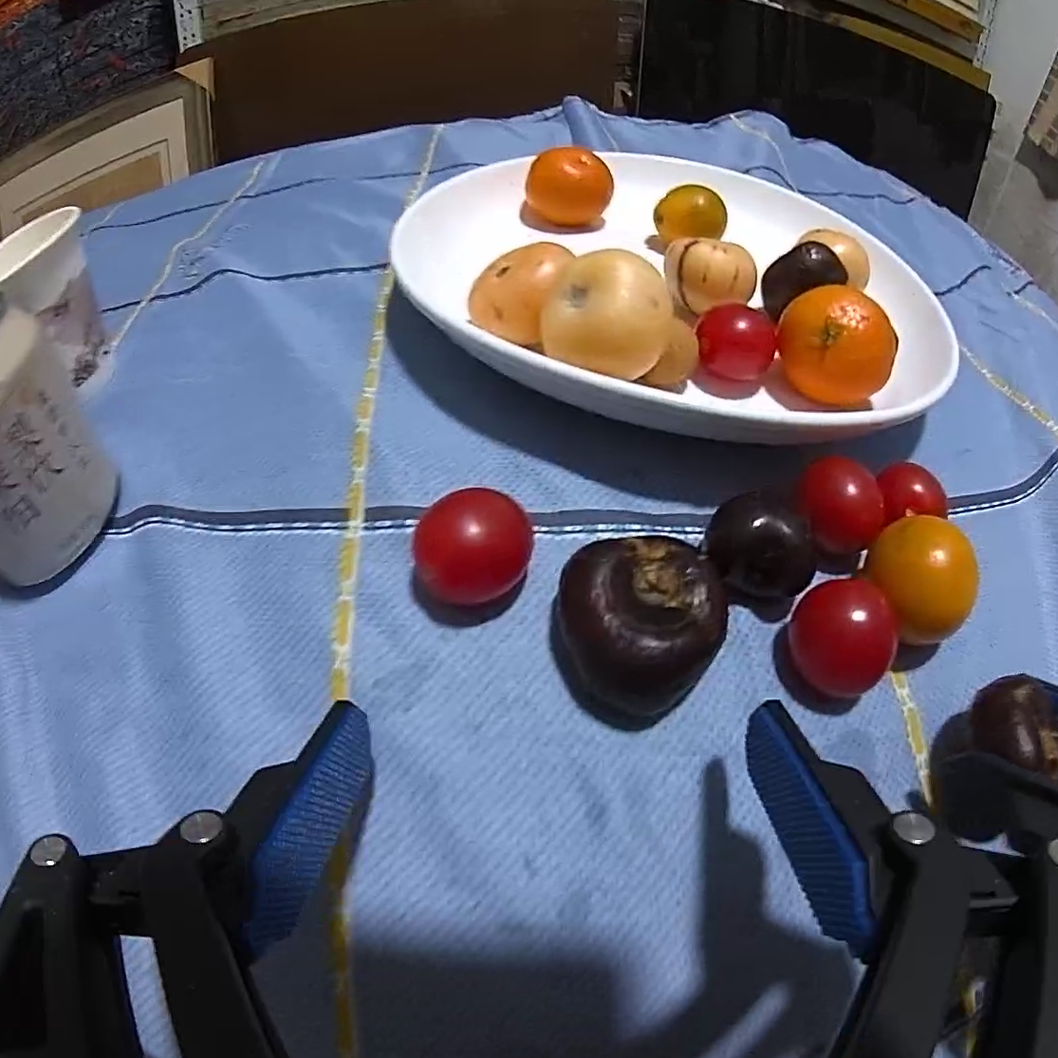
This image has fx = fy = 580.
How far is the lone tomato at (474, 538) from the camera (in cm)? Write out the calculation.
Actual span: about 3.1 cm
Edge pixels: (455, 607), (488, 488)
Apparent span = sqrt((488 - 455)^2 + (607 - 488)^2) = 123 px
Distance from the camera = focal length * actual span / apparent span = 580 * 3.1 / 123 = 14.6 cm
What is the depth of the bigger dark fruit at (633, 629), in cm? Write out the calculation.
Actual span: about 4.1 cm
Edge pixels: (552, 626), (725, 634)
Apparent span = sqrt((725 - 552)^2 + (634 - 626)^2) = 173 px
Distance from the camera = focal length * actual span / apparent span = 580 * 4.1 / 173 = 13.7 cm
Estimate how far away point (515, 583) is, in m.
0.15
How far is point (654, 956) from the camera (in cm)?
10.7
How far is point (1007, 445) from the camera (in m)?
0.22
